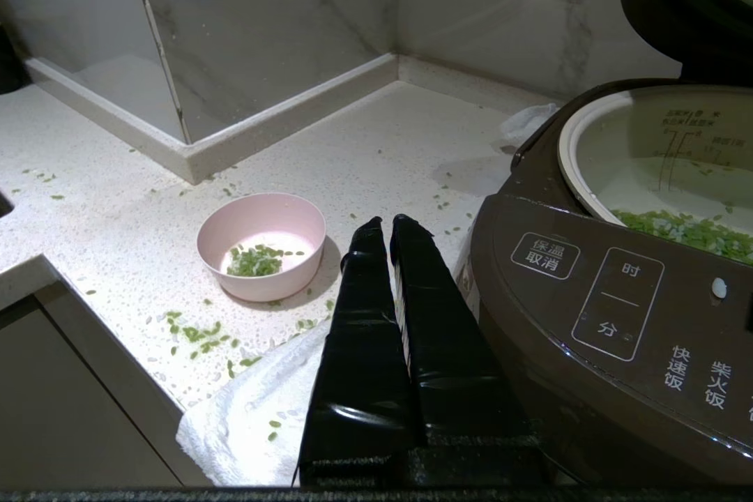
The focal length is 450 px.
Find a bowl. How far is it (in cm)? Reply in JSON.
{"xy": [275, 220], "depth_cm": 46.1}
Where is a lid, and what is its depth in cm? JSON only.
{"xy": [733, 39], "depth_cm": 30.3}
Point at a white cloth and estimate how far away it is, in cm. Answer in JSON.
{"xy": [225, 429], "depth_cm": 31.4}
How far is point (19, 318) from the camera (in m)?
0.482
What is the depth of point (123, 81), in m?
0.553
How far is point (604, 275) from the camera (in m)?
0.165
